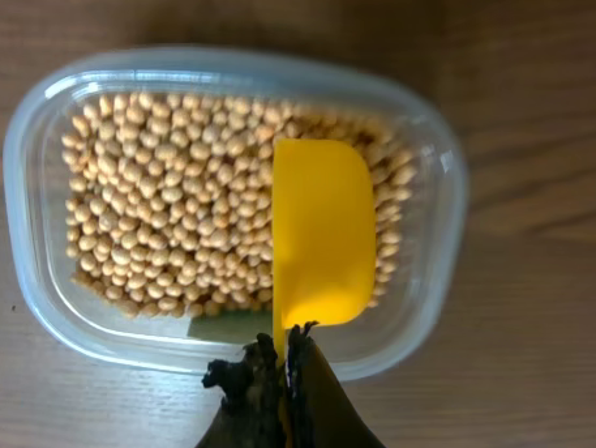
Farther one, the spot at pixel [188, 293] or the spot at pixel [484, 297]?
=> the spot at pixel [484, 297]
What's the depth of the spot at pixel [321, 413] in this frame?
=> approximately 64mm
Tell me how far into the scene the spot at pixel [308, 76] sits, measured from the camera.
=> approximately 140mm
